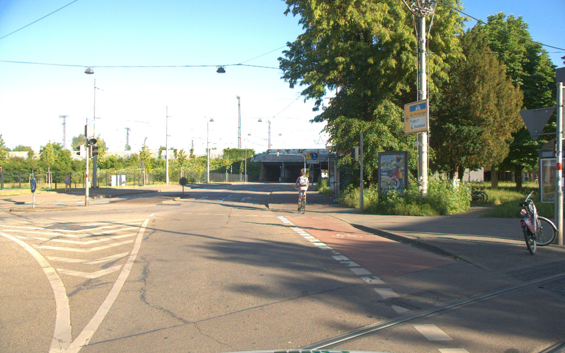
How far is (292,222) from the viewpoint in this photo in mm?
16895

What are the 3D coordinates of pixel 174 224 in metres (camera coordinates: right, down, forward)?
(-3.46, 1.51, 14.66)

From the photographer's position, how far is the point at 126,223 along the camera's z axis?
14404 mm

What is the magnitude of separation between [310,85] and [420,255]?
16348 mm

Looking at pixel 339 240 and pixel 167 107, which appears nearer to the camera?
pixel 339 240

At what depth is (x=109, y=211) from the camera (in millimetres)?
19397

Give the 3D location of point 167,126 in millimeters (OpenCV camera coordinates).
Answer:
(-16319, -6083, 64878)

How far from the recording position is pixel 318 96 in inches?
1011

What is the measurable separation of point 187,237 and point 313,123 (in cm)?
1841

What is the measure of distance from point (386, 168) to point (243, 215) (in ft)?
22.3

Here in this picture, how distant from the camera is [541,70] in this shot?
4188 centimetres

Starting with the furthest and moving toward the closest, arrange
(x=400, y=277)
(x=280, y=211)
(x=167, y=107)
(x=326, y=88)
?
(x=167, y=107), (x=326, y=88), (x=280, y=211), (x=400, y=277)

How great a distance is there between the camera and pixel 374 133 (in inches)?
984

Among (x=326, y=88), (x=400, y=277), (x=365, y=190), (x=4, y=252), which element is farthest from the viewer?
(x=326, y=88)

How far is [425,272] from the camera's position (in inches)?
304

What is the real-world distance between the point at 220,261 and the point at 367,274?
2.66 m

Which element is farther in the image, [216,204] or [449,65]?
[216,204]

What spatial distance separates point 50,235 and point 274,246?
5.42m

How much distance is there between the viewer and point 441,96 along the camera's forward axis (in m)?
26.5

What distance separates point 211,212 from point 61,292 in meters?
14.6

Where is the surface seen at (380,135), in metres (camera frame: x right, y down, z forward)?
(4.92, -1.93, 25.00)

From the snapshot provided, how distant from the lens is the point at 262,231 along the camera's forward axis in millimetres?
13422

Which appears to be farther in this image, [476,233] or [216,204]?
[216,204]
